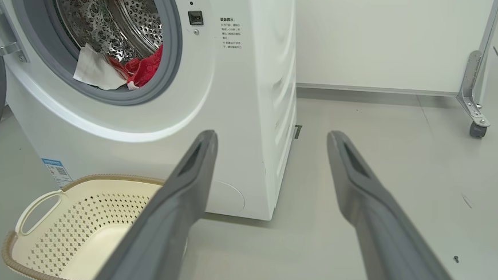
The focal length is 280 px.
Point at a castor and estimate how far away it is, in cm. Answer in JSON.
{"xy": [475, 127], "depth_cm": 78.3}
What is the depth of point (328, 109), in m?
1.029
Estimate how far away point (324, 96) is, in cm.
113.0
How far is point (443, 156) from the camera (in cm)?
74.2
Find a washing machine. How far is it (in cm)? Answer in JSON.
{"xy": [249, 79], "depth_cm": 43.2}
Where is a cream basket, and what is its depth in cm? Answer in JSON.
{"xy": [78, 233], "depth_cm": 58.4}
